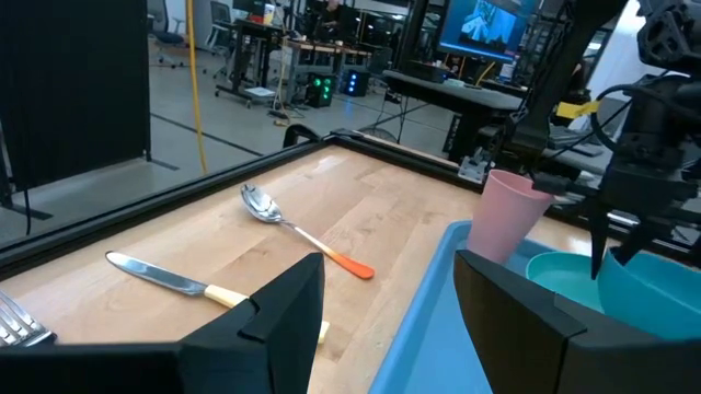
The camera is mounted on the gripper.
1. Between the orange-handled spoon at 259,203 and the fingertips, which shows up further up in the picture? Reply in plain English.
In the picture, the orange-handled spoon at 259,203 appears further up.
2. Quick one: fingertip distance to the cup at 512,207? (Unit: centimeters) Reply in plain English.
Something like 34.9 centimeters.
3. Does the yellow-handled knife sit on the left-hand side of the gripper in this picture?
yep
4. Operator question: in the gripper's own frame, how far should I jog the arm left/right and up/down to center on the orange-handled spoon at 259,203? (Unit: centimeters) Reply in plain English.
In the gripper's own frame, pointing the fingers straight at the orange-handled spoon at 259,203 calls for a shift of 12.8 centimeters to the left and 9.7 centimeters down.
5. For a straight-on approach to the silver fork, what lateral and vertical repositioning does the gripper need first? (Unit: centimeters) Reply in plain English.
Jog 22.6 centimeters to the left and 10.5 centimeters down.
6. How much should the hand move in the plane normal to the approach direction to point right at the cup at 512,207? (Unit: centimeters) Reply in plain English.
The alignment correction needed for the cup at 512,207 in the gripper's frame is 17.4 centimeters to the right and 9.3 centimeters down.
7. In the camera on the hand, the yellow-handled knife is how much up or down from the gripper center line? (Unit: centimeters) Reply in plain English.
Roughly 10.3 centimeters down.
